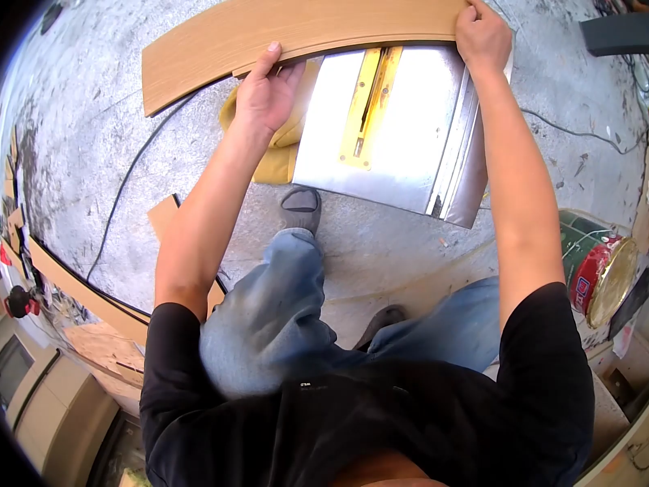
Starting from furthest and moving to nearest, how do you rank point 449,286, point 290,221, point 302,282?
1. point 449,286
2. point 290,221
3. point 302,282

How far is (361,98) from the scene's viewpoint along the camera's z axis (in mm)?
313

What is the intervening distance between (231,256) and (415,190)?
58.8 cm

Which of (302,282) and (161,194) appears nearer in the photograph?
(302,282)

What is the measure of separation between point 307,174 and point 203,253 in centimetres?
18.5

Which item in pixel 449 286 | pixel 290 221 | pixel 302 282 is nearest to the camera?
pixel 302 282

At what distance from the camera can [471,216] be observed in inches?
14.36

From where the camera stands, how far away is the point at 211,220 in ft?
1.029

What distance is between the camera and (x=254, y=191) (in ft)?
2.174

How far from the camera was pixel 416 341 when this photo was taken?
0.465m

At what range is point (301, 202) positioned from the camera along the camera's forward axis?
62.6cm

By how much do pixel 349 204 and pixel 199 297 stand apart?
464mm

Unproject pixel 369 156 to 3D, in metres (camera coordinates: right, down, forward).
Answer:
(0.062, -0.126, 0.343)

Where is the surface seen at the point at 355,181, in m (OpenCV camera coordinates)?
(0.044, -0.090, 0.357)

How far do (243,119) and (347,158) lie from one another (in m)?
0.158

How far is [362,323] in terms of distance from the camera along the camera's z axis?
785 mm

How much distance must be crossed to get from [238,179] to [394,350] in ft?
1.406

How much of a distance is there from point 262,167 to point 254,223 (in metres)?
0.164

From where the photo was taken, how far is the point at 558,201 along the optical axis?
0.600m

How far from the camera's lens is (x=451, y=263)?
0.704 m

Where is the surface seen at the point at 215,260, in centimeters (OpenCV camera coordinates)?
(-16.0, 2.4, 34.4)

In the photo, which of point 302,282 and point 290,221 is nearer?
point 302,282
